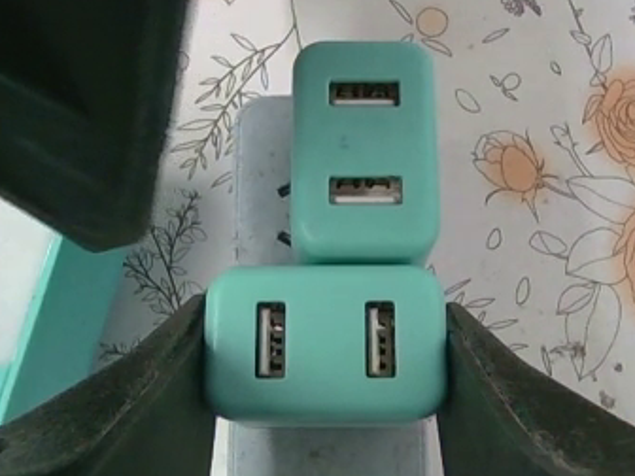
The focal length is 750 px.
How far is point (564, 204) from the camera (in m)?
0.20
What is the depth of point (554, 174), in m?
0.20
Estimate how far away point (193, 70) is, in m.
0.21
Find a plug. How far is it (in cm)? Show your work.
Pixel: (365, 167)
Endpoints: (365, 42), (365, 263)
Apparent span = 263 − 42 = 221 px
Real span ≈ 4.0 cm
Depth = focal length × real span / apparent span = 750 × 4.0 / 221 = 13.6 cm
